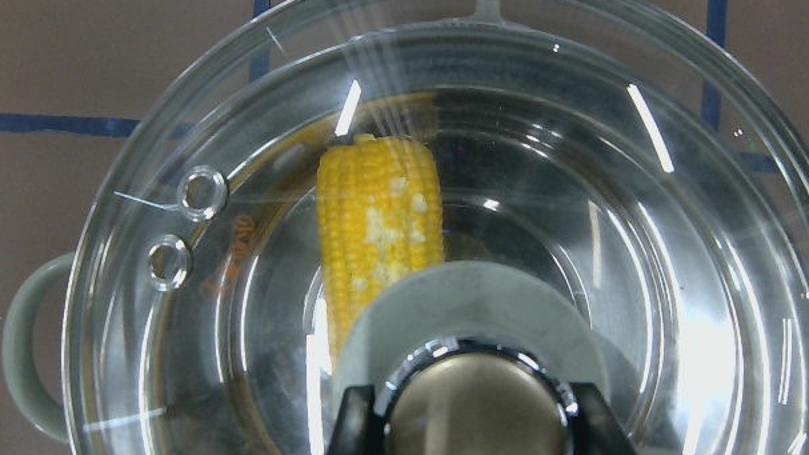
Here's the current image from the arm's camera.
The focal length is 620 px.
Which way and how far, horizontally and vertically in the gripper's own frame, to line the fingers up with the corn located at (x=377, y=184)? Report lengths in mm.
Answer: 29 to the left, then 53 up
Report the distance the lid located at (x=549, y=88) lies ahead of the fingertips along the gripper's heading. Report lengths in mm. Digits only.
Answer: 59
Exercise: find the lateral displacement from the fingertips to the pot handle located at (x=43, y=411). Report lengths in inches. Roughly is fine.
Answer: 6 to the left
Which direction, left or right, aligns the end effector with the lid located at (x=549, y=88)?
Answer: right
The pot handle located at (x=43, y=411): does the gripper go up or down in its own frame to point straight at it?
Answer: down
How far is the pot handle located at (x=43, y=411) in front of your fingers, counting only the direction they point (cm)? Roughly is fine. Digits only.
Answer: 5
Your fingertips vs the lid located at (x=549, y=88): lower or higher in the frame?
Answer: lower
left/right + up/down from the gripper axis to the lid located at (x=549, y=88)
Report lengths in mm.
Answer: 30 to the right, then 87 up
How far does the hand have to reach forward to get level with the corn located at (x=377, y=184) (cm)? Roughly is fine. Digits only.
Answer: 8
